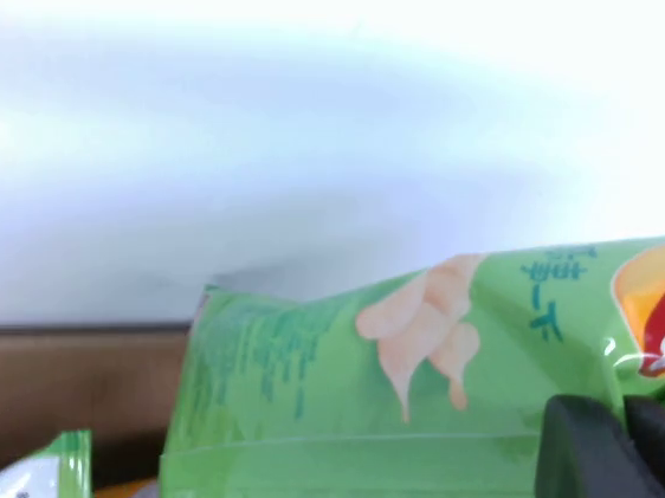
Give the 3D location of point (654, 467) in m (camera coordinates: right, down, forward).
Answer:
(0.043, 0.029, 0.096)

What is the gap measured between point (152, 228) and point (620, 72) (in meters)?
0.175

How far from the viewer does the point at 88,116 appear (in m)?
0.220

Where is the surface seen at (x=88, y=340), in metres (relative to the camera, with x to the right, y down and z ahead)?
(-0.095, 0.036, 0.277)

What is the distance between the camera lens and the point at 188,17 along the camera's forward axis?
0.662 ft

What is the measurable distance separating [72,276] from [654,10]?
0.225m

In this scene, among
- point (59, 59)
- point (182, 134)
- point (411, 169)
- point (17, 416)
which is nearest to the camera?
point (59, 59)

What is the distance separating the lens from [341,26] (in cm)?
21.4

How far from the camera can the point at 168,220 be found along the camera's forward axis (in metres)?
0.261

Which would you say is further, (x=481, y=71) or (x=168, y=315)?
(x=168, y=315)

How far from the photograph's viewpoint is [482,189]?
28.5 centimetres

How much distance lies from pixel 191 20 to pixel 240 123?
0.132 feet

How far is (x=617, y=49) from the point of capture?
0.805 ft

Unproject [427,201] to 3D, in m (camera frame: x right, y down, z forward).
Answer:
(0.038, -0.019, 0.284)

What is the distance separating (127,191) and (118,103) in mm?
37

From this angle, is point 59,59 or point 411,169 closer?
point 59,59

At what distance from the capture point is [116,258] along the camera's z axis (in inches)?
10.69

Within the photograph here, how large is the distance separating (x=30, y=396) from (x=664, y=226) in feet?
0.935

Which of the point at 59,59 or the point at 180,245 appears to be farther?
the point at 180,245

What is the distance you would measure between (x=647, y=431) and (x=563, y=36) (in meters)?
0.169

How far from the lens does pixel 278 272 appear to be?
29.8 centimetres

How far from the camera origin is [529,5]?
22.4 centimetres

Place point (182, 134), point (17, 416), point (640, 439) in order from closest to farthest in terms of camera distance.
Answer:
1. point (640, 439)
2. point (182, 134)
3. point (17, 416)
